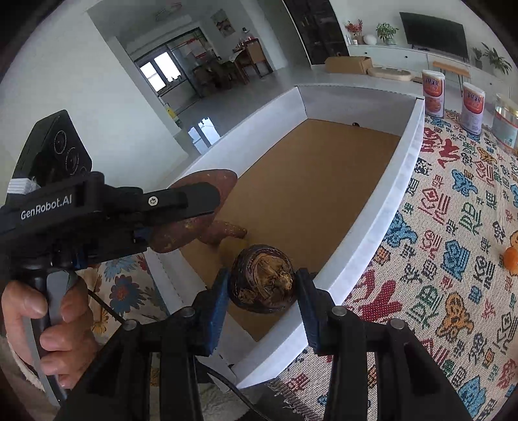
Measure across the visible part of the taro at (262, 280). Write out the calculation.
Actual size ≈ 4.2 cm
Opposite edges: (258, 313), (267, 245)
Apparent size = √((267 - 258)² + (313 - 245)²) = 69 px
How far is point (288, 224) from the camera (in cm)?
29.5
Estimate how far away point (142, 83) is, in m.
2.061
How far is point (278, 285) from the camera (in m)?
0.108
